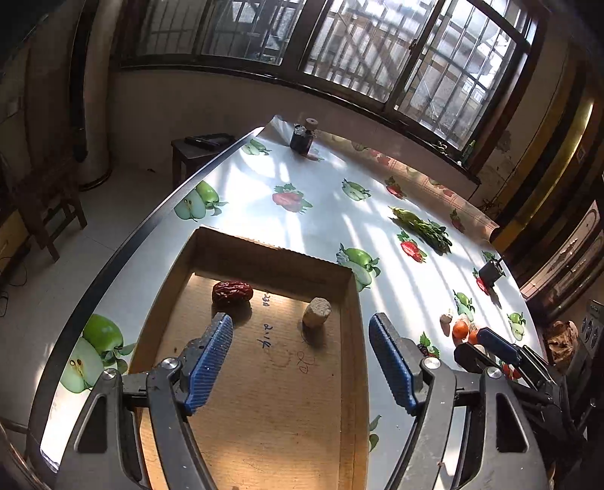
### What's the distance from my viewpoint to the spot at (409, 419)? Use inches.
8 inches

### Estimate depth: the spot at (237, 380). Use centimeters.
19 centimeters

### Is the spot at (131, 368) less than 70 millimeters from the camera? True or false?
false

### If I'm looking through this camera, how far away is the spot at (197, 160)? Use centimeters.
93 centimeters

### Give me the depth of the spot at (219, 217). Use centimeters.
33 centimeters

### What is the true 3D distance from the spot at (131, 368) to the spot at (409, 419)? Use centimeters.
30 centimeters

